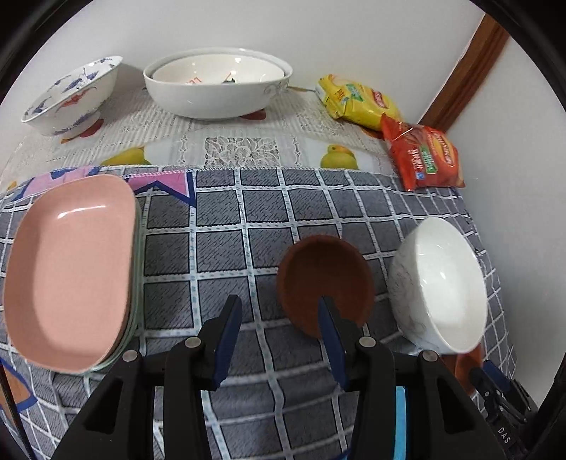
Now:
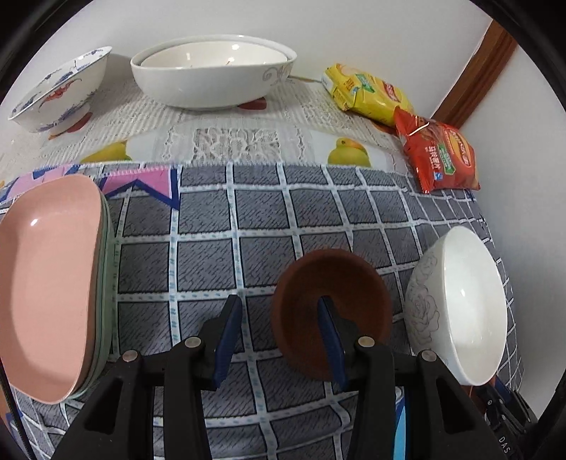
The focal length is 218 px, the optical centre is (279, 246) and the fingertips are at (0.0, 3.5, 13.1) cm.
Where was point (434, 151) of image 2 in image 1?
[417, 153]
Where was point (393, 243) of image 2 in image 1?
[378, 234]
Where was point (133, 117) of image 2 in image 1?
[145, 125]
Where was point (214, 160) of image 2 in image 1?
[223, 165]
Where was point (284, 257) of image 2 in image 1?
[285, 244]
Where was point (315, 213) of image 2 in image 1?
[309, 209]
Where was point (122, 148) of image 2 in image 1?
[140, 153]
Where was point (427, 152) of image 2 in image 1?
[409, 154]
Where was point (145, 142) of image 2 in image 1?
[161, 148]
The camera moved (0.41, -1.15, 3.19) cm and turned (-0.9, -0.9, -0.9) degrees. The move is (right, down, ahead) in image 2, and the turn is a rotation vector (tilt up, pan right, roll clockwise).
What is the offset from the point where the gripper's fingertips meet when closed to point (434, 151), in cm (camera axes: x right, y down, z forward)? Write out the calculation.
Same point in image 1: (417, 153)
Lens distortion: too large to triangulate
Depth ≈ 19.4 cm
Right of the camera ≈ 18.7 cm
Down from the camera ≈ -11.4 cm
From the fingertips = (right, down, depth) - fingertips = (18.7, -11.4, 19.4) - (0.0, 3.5, 13.1) = (18.7, -14.9, 6.3) cm
Would closing now pinch that exact spot? no
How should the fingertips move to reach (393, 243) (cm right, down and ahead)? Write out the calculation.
Same point in image 1: (378, 234)
Lens distortion: too large to triangulate
Depth ≈ 17.2 cm
Right of the camera ≈ 10.0 cm
Down from the camera ≈ -0.3 cm
From the fingertips = (right, down, depth) - fingertips = (10.0, -0.3, 17.2) - (0.0, 3.5, 13.1) = (10.0, -3.8, 4.1) cm
Would closing now pinch that exact spot? no
